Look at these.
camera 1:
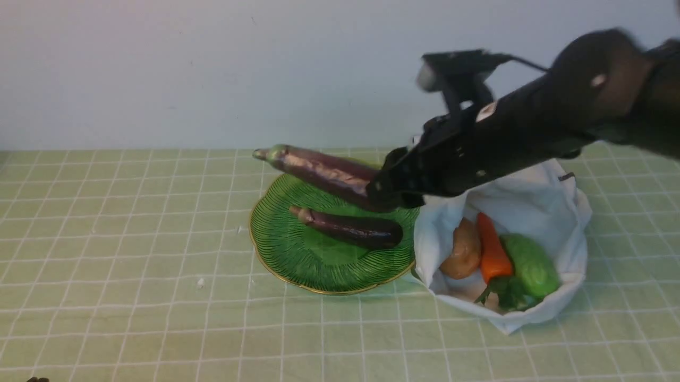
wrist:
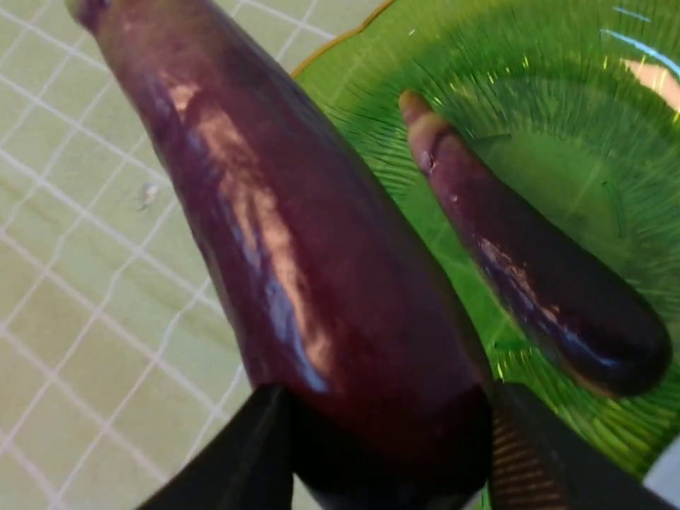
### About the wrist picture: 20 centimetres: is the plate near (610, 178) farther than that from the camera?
Yes

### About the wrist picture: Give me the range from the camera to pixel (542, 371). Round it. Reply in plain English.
Pixel (542, 371) sits about 28 centimetres away.

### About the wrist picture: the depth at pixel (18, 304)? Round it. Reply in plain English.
Close to 41 centimetres.

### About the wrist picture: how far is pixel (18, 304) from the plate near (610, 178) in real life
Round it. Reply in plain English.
Roughly 35 centimetres.

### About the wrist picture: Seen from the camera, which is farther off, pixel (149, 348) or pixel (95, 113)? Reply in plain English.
Pixel (95, 113), it's more distant.

